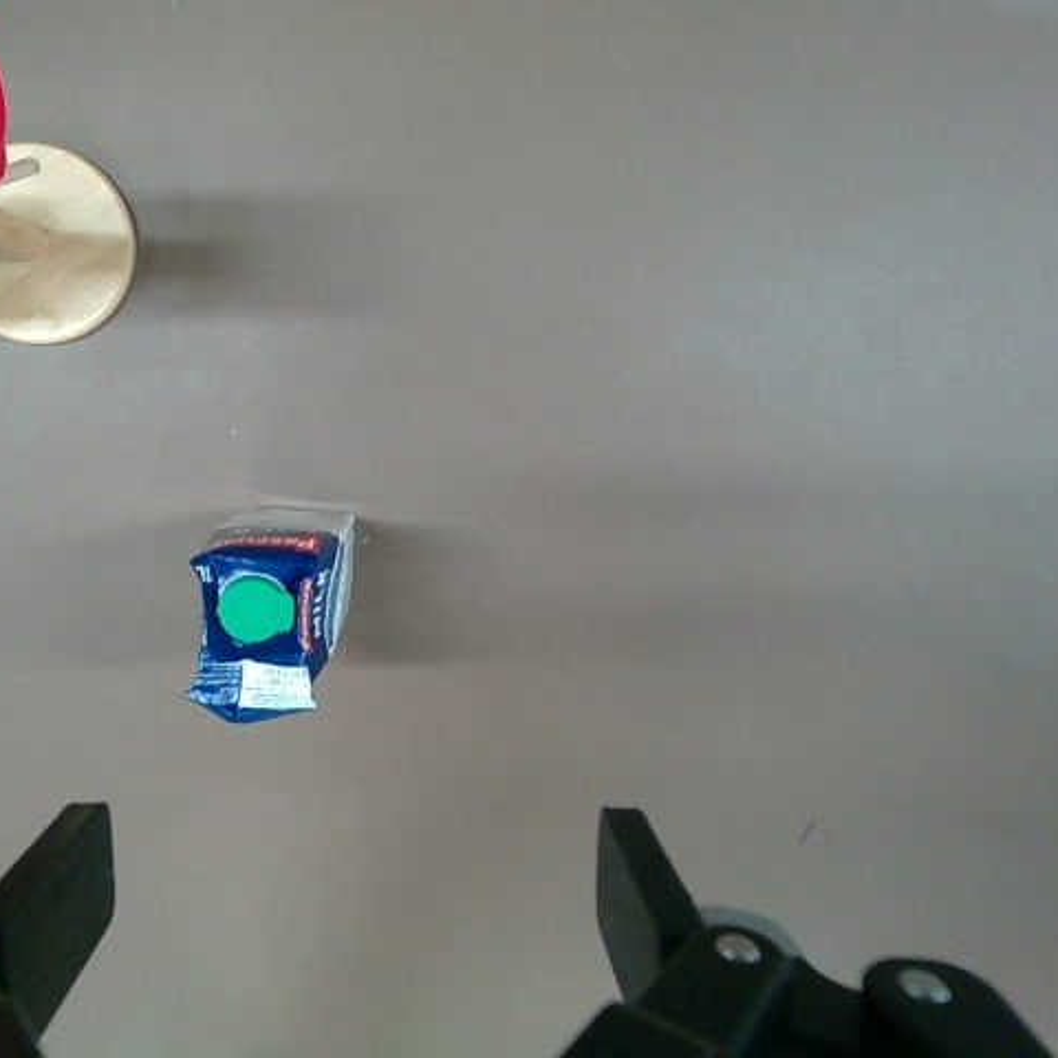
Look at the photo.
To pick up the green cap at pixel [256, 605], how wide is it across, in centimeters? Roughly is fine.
approx. 3 centimeters
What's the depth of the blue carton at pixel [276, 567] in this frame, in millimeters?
approx. 411 millimeters
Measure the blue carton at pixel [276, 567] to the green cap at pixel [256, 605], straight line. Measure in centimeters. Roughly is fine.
approx. 2 centimeters
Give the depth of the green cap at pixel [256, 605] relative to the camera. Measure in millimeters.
approx. 402 millimeters
